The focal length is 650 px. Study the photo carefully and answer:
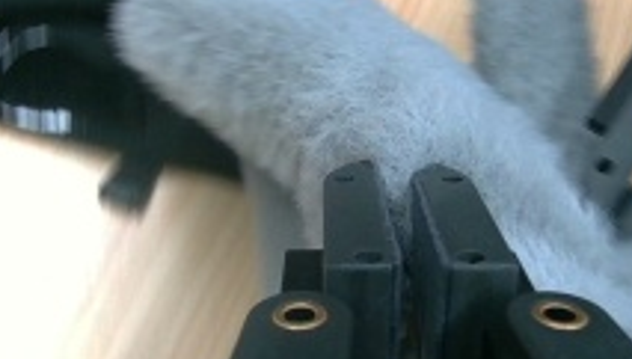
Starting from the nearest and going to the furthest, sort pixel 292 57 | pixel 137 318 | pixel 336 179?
pixel 336 179 < pixel 292 57 < pixel 137 318

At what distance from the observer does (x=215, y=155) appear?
0.22 metres

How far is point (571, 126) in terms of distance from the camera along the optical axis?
0.522 ft

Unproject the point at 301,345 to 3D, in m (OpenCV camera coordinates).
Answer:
(-0.002, 0.018, 0.070)

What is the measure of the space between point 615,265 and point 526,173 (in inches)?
1.12

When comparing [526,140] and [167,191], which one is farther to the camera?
[167,191]

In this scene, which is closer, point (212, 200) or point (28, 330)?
point (28, 330)

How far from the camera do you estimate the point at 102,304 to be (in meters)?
0.19

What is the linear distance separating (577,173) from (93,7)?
16.7 centimetres

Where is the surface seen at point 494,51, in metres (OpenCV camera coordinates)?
(0.048, -0.034, 0.175)

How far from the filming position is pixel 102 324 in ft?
0.62

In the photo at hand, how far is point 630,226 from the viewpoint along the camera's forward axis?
0.448 ft

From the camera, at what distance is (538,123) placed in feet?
0.53

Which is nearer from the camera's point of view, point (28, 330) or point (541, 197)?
point (541, 197)

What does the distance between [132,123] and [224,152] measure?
31 mm

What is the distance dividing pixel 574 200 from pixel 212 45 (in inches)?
3.81

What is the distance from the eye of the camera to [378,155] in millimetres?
149

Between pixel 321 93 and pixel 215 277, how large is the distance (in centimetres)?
7.3

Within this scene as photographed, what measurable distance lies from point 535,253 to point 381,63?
2.54 inches

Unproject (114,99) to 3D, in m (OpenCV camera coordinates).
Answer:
(-0.065, -0.025, 0.214)

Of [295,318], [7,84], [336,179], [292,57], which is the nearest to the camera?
[295,318]

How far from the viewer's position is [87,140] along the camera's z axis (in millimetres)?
217

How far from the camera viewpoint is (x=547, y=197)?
5.61 inches
